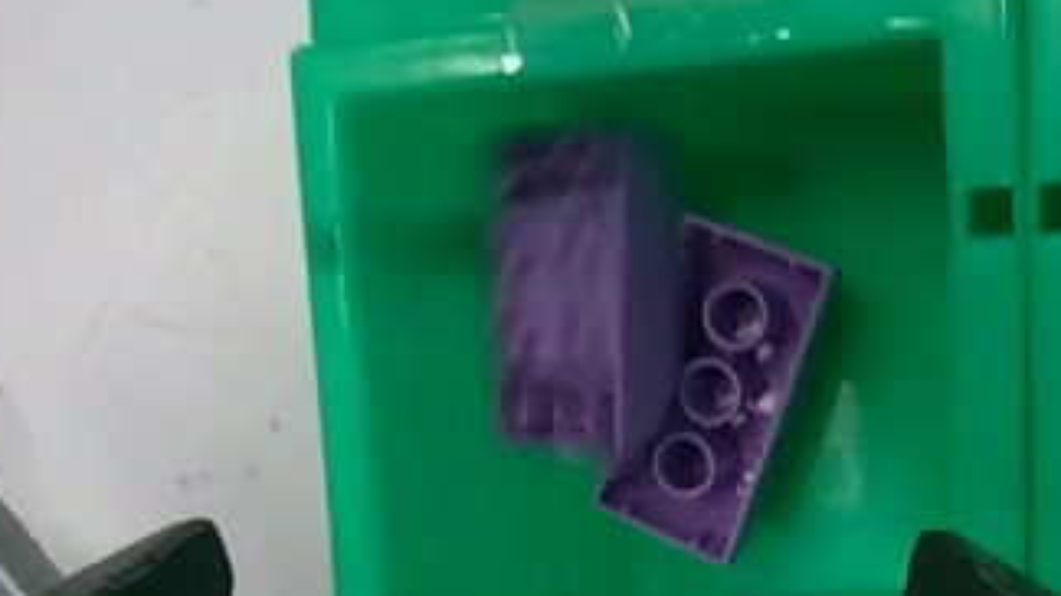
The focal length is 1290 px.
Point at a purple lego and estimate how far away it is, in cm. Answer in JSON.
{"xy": [758, 299], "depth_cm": 24.4}
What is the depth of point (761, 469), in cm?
25.4
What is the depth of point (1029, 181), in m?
0.171
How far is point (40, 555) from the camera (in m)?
0.379
